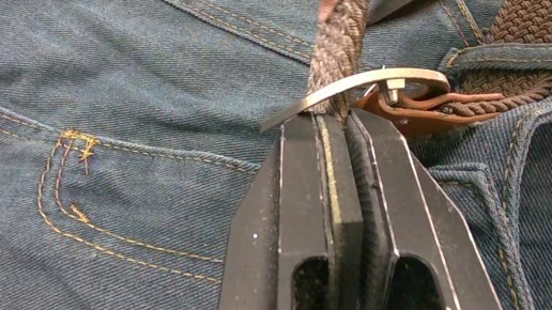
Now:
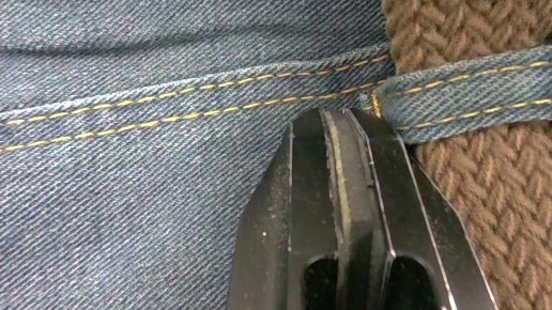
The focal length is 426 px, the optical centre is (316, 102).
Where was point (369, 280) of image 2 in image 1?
on the gripper
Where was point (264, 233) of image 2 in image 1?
on the gripper
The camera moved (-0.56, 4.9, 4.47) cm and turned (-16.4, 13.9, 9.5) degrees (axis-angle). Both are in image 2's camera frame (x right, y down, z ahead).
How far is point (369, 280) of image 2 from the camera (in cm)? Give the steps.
Match in image 1: it moves with the camera, so can't triangulate
Depth ≈ 6.2 cm
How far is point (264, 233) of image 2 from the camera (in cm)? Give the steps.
Match in image 1: it moves with the camera, so can't triangulate
Depth ≈ 5.9 cm
